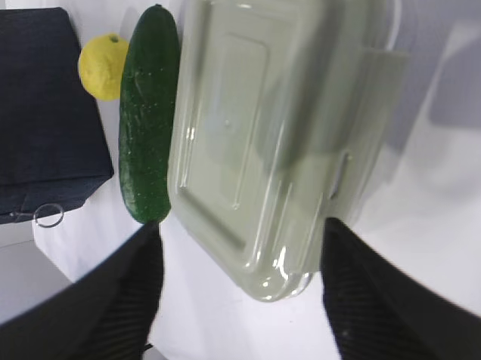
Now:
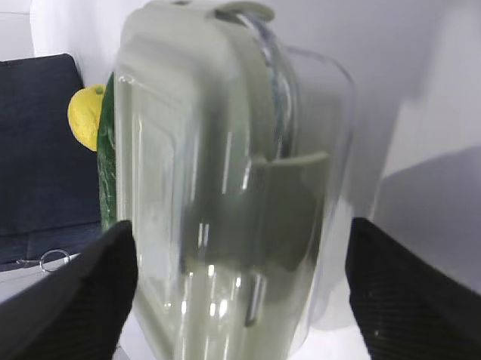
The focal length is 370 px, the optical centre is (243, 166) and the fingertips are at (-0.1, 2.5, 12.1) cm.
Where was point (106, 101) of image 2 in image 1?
[135, 43]
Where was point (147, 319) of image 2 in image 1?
[207, 224]
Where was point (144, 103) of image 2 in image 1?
[230, 20]
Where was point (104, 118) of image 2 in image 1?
[132, 60]
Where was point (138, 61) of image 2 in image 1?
out of view
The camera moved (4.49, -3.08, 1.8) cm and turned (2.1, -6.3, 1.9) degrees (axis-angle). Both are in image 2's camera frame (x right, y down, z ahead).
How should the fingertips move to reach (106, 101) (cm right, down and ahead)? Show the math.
Same point in image 1: (135, 43)
Lens distortion: small
Corrected for the turn = (135, 43) rotated by (-2.1, 6.3, -1.9) degrees = (175, 64)
Parallax in x = 175 - 106 = 69 px
Pixels from centre = 175 - 243 = -68 px
Depth = (focal length * move right - pixels from centre * move ahead) / parallax = (370 * 4.49 - (-68) * 1.8) / 69 = (1661.3 - (-122.4)) / 69 = 1783.7 / 69 = 25.9 cm
Right of the camera = (x - centre x) * depth / focal length = (106 - 243) * 25.9 / 370 = -9.6 cm
Down from the camera = (y - centre y) * depth / focal length = (101 - 166) * 25.9 / 370 = -4.5 cm
From the fingertips = (right, down, depth) - fingertips = (-9.6, -4.5, 25.9) - (-0.1, 2.5, 12.1) = (-9.5, -7.0, 13.8) cm
Would the fingertips close on that exact spot? no
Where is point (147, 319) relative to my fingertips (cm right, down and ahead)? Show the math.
Same point in image 1: (207, 224)
Lens distortion: small
Corrected for the turn = (207, 224) rotated by (-2.1, 6.3, -1.9) degrees = (250, 238)
Parallax in x = 250 - 147 = 103 px
Pixels from centre = 250 - 243 = 7 px
Depth = (focal length * move right - pixels from centre * move ahead) / parallax = (370 * 4.49 - 7 * 1.8) / 103 = (1661.3 - 12.6) / 103 = 1648.7 / 103 = 16.0 cm
Right of the camera = (x - centre x) * depth / focal length = (147 - 243) * 16.0 / 370 = -4.2 cm
Down from the camera = (y - centre y) * depth / focal length = (319 - 166) * 16.0 / 370 = 6.6 cm
From the fingertips = (right, down, depth) - fingertips = (-4.2, 6.6, 16.0) - (-0.1, 2.5, 12.1) = (-4.1, 4.1, 3.9) cm
Would the fingertips close on that exact spot? no
